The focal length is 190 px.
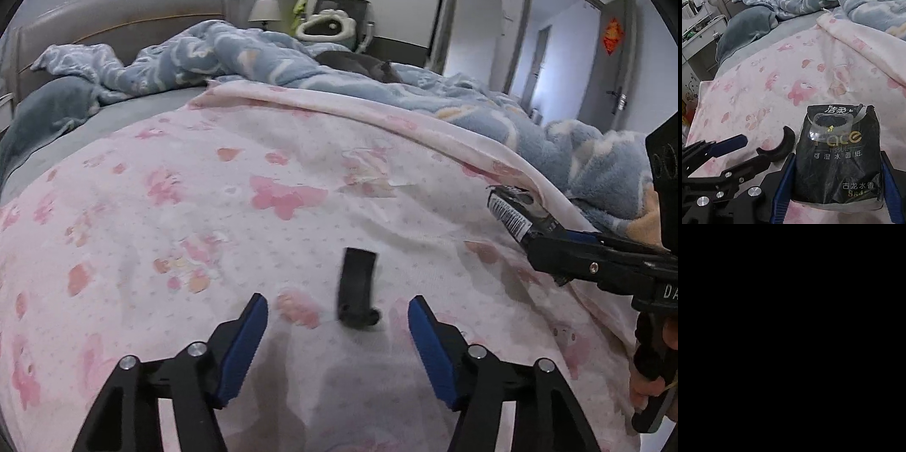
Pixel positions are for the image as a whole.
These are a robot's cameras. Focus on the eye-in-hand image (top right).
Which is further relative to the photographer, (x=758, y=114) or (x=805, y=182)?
(x=758, y=114)

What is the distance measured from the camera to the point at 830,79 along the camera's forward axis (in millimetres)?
260

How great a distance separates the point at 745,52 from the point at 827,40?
491 millimetres

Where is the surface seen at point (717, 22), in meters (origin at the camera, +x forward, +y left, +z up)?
(1.335, 0.682, 0.721)

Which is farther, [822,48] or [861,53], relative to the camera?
[822,48]

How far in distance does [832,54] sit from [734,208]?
0.262 m

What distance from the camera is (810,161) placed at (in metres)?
0.110

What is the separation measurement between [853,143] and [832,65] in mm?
180

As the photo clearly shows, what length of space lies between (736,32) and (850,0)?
2.462ft

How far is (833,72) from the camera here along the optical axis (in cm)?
25.4

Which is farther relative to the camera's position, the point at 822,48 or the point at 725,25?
the point at 725,25

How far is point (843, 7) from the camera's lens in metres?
0.407

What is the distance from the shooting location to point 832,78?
0.834ft

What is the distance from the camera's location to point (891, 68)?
0.143 metres

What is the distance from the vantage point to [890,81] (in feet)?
0.517

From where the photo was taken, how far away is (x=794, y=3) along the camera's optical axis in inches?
33.54

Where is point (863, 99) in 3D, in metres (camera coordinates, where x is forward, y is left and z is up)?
(0.194, -0.077, 0.014)

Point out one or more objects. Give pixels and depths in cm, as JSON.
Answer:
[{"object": "tissue pack", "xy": [837, 160], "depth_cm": 10.4}]
